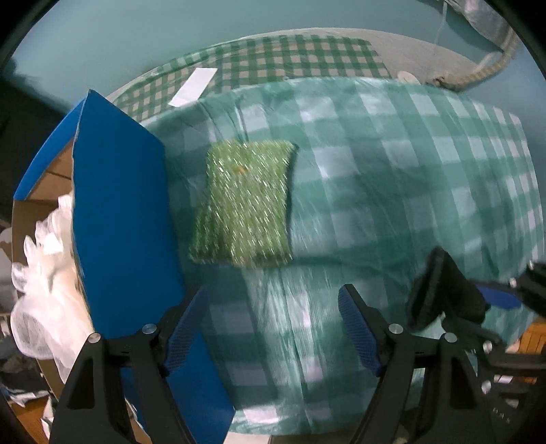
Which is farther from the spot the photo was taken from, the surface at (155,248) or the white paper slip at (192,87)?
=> the white paper slip at (192,87)
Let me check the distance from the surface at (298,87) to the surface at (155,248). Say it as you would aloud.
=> two hundred two millimetres
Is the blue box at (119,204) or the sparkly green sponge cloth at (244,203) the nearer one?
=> the blue box
